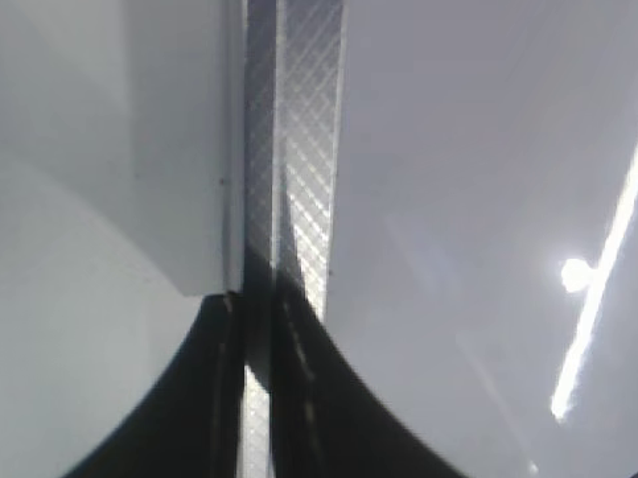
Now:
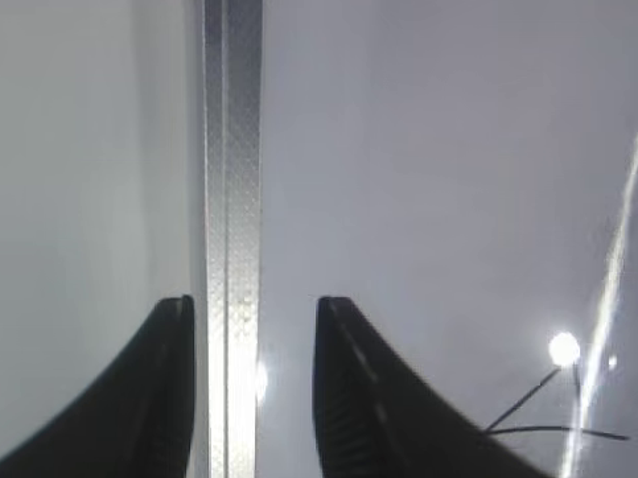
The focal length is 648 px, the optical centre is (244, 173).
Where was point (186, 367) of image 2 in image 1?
on the gripper
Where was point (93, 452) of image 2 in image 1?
on the gripper
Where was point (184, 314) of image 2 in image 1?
on the gripper
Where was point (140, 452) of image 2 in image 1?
on the gripper
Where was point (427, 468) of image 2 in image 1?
on the gripper
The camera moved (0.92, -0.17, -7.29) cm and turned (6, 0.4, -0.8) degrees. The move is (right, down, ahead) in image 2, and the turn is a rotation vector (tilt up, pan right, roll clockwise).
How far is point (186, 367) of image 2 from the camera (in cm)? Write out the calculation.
In image 1: it moves with the camera, so can't triangulate
Estimated depth ≈ 10.3 cm
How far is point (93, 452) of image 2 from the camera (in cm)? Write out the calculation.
In image 1: it moves with the camera, so can't triangulate
Estimated depth ≈ 7.1 cm
